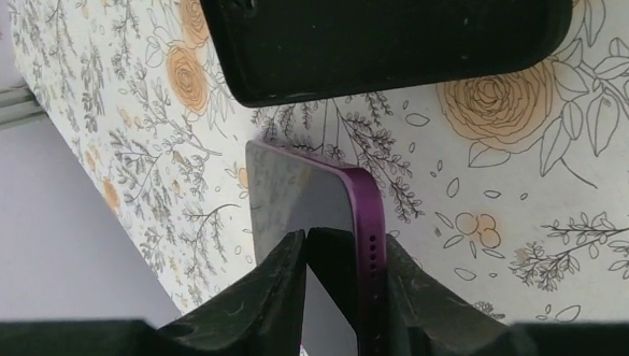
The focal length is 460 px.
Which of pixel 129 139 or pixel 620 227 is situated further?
pixel 129 139

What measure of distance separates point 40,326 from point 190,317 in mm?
49

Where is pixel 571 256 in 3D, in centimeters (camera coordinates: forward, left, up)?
(14.0, -8.2, -2.5)

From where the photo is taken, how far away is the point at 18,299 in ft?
1.596

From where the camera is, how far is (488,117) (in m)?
0.143

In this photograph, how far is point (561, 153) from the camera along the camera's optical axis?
13.1cm

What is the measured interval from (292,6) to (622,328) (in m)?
0.171

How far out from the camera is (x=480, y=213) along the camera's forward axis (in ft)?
0.523

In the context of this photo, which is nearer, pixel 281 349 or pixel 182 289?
pixel 281 349

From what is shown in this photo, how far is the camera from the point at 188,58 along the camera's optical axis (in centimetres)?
25.8

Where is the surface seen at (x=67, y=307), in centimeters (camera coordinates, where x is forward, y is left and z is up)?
(50.0, 25.7, -13.5)

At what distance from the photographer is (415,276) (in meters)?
0.102

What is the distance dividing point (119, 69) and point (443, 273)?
260 mm

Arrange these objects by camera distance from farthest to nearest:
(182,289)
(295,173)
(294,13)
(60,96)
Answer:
(60,96) → (182,289) → (294,13) → (295,173)

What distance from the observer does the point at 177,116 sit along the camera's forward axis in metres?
0.292

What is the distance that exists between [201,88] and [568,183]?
19.5 cm

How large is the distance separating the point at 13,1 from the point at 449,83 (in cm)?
43.9

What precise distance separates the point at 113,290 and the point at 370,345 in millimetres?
479

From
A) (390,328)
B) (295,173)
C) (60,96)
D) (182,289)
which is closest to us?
(390,328)

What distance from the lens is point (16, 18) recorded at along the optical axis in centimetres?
44.6

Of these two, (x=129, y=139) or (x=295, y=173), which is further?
(x=129, y=139)

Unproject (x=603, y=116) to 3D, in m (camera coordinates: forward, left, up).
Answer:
(0.119, -0.078, 0.017)

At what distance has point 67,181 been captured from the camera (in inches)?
22.38
